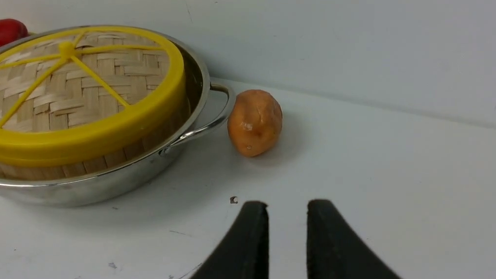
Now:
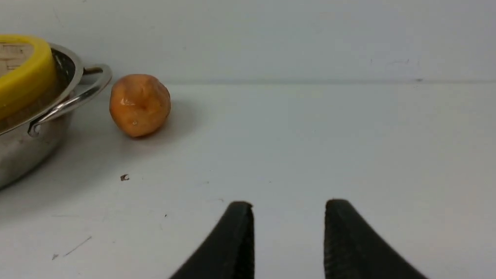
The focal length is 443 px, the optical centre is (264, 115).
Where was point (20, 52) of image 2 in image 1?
[157, 65]
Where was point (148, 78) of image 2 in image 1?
[266, 102]
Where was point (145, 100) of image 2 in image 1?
[261, 127]
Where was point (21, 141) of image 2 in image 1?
[152, 161]
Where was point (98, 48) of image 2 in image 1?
[220, 42]
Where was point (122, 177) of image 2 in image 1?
[232, 199]
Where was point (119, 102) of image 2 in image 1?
[237, 124]
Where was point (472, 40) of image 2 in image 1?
out of view
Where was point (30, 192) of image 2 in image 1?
[153, 200]
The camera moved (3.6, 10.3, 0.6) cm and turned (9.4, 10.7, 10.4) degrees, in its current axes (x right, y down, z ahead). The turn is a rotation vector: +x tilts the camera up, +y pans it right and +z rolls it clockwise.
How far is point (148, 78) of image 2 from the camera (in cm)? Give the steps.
Match in image 1: (266, 102)
Lens distortion: small
With the camera's turn undone = (266, 102) rotated by (-9.4, -10.7, -10.4) degrees = (187, 183)
Disparity in y = 183 − 78 = 105 px
Pixels from centre = 183 − 115 = 68 px
Depth = (focal length × move down − pixels from centre × move ahead) ÷ disparity = (443 × 10.3 − 68 × 0.6) ÷ 105 = (4562.9 − 40.8) ÷ 105 = 4522.1 ÷ 105 = 43.1 cm
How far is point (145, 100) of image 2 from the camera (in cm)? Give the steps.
Match in image 1: (261, 127)
Lens distortion: small
With the camera's turn undone = (261, 127) rotated by (-9.4, -10.7, -10.4) degrees = (186, 210)
Disparity in y = 210 − 100 = 110 px
Pixels from centre = 210 − 115 = 95 px
Depth = (focal length × move down − pixels from centre × move ahead) ÷ disparity = (443 × 10.3 − 95 × 0.6) ÷ 110 = (4562.9 − 57) ÷ 110 = 4505.9 ÷ 110 = 41.0 cm
